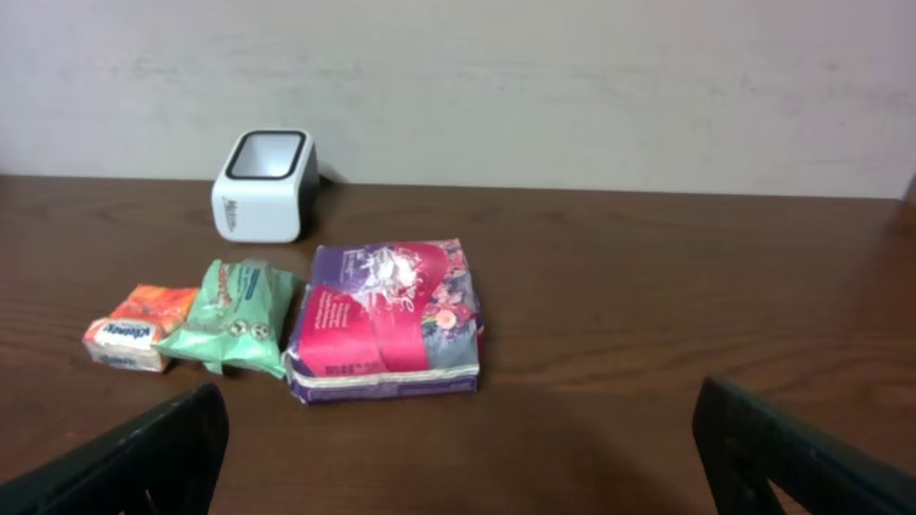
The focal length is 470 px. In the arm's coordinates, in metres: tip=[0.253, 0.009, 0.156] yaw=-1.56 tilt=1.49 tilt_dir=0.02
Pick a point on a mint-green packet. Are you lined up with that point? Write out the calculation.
Mint-green packet: at (226, 335)
Spot straight below the gripper: below the picture
Offset right in the picture ≈ -0.157 m
Offset up in the picture ≈ 0.179 m
Picture right, in the arm's axes = (cos(yaw), sin(yaw)) = (cos(-1.56), sin(-1.56)) = (0.011, -1.000)
Picture up, in the arm's axes = (-sin(yaw), cos(yaw)) = (1.000, 0.011)
Move = offset right × picture right + offset up × picture up = -0.157 × (0.011, -1.000) + 0.179 × (1.000, 0.011) = (0.177, 0.159) m
Goal = tip + move = (0.253, 0.009) + (0.177, 0.159) = (0.430, 0.168) m
Length of the move = √(0.177² + 0.159²) = 0.238 m
Lined up (within 0.02 m)? 0.238 ≥ 0.02, so no
